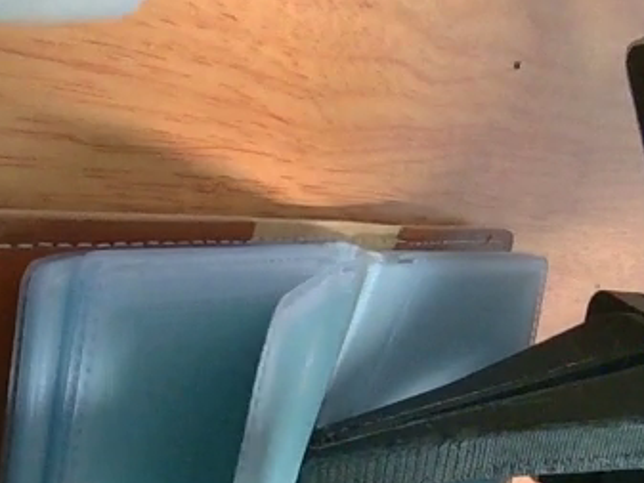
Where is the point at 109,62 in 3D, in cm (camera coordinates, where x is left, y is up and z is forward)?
(2.7, 2.3, 9.3)

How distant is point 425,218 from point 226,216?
0.223ft

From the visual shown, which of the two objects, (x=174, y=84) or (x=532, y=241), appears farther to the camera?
(x=532, y=241)

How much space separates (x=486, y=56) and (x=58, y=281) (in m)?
0.126

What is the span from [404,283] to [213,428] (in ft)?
0.190

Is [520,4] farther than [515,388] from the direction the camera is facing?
Yes

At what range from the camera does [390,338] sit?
0.512 feet

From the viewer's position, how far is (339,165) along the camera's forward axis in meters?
0.142

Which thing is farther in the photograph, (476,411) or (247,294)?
(476,411)

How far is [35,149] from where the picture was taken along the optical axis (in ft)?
0.286

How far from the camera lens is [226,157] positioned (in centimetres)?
11.6

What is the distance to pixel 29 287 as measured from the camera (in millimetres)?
83

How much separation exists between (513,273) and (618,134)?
0.387ft

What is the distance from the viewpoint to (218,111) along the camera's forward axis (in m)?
0.112

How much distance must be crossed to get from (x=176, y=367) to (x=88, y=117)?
35 millimetres

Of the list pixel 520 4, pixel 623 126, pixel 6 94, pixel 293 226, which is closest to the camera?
pixel 6 94

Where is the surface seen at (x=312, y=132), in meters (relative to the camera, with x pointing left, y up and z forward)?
(0.002, 0.019, 0.133)

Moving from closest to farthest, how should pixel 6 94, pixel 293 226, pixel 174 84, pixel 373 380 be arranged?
pixel 6 94, pixel 174 84, pixel 293 226, pixel 373 380

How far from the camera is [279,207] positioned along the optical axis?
0.425 ft

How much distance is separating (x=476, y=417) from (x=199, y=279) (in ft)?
0.214

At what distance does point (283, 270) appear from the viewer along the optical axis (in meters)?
0.116

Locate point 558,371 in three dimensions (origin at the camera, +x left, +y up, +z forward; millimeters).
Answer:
(-45, -25, 150)

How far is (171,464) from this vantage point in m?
0.104
